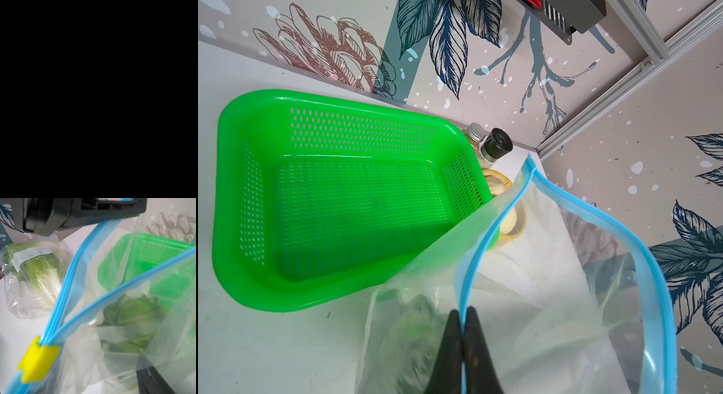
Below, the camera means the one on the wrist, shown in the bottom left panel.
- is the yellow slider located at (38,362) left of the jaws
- Yes.
